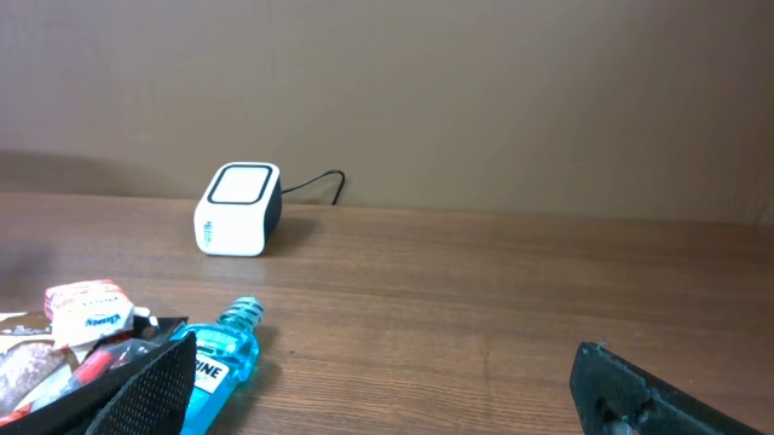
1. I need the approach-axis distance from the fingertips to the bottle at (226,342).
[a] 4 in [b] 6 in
[b] 6 in
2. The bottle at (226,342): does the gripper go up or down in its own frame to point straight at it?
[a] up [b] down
[b] down
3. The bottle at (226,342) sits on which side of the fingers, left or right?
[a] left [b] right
[a] left
